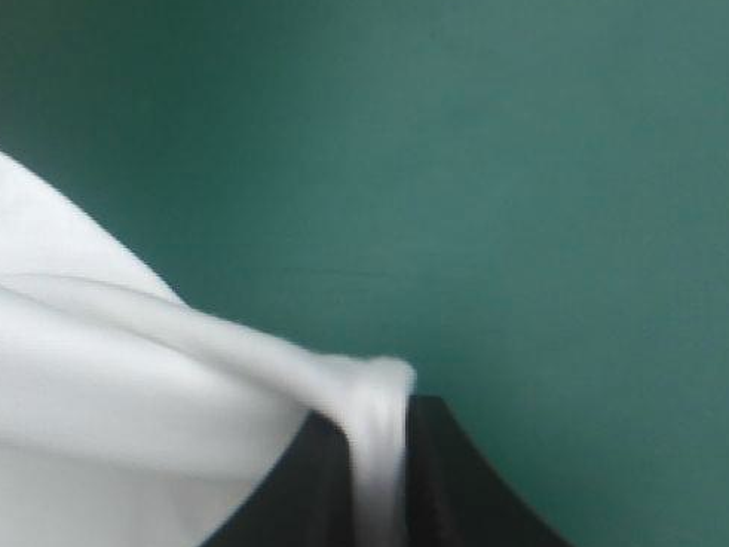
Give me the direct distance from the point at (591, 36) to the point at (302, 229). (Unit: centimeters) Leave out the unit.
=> 9.8
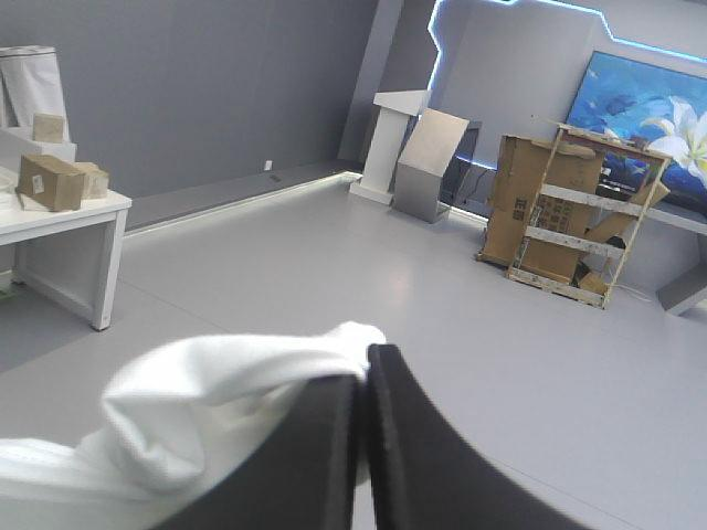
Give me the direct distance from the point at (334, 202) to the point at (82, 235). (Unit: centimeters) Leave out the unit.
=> 277.7
